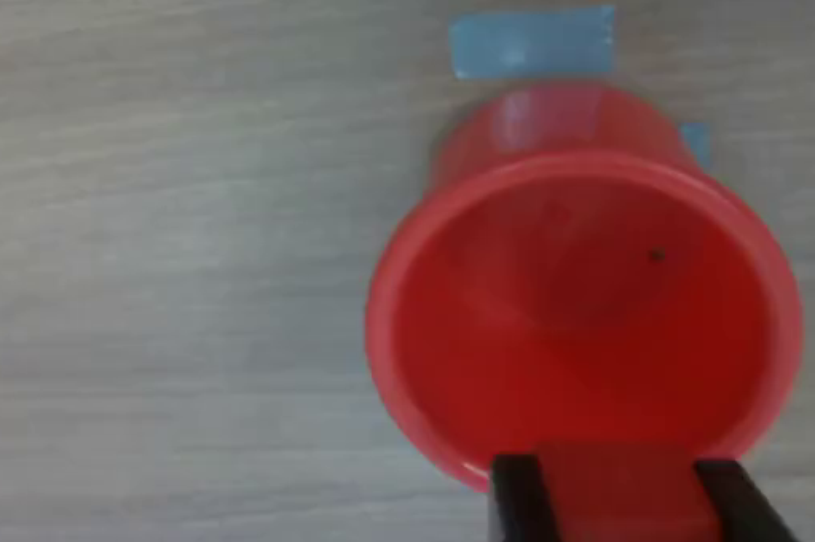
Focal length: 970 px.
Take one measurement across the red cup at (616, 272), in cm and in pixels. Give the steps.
Real size ≈ 9.0 cm
Endpoints: (367, 304), (782, 252)
Apparent size = √((782 - 367)² + (304 - 252)²) = 418 px
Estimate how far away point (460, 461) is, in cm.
23.2
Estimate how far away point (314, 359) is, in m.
0.32
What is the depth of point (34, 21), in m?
0.28
